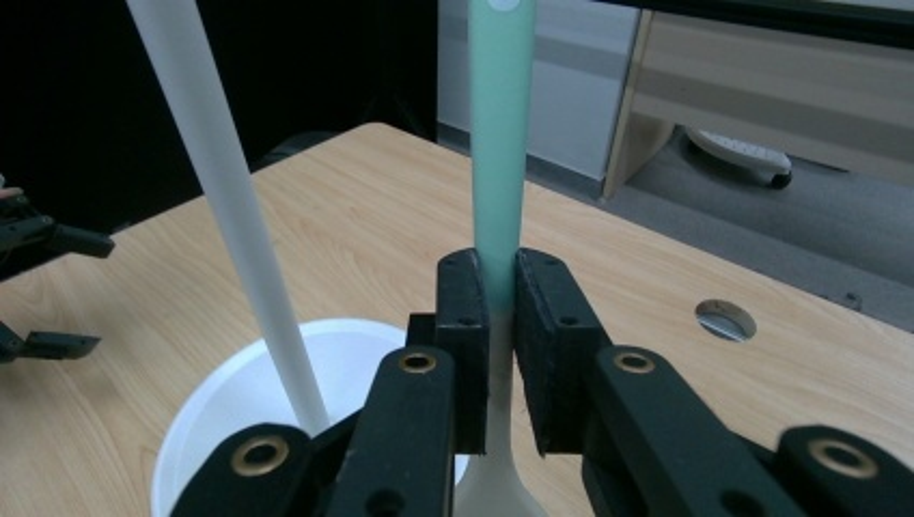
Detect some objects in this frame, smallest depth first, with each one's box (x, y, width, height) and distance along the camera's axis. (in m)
1. white stick: [127, 0, 203, 433], 0.143 m
2. white bowl: [151, 319, 254, 198], 0.348 m

